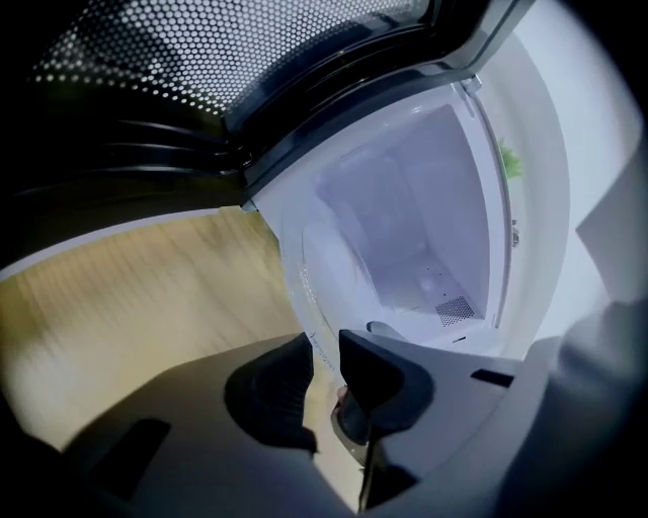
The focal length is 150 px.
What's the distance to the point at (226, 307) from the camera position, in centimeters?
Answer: 10.9 centimeters.
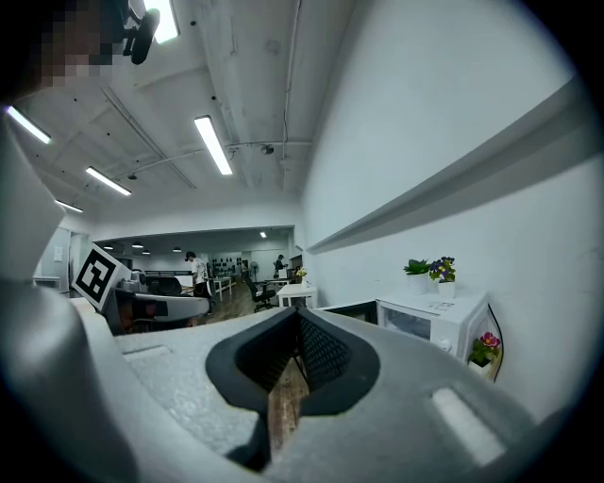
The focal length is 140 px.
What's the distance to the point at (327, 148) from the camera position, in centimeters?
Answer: 143.2 centimeters.
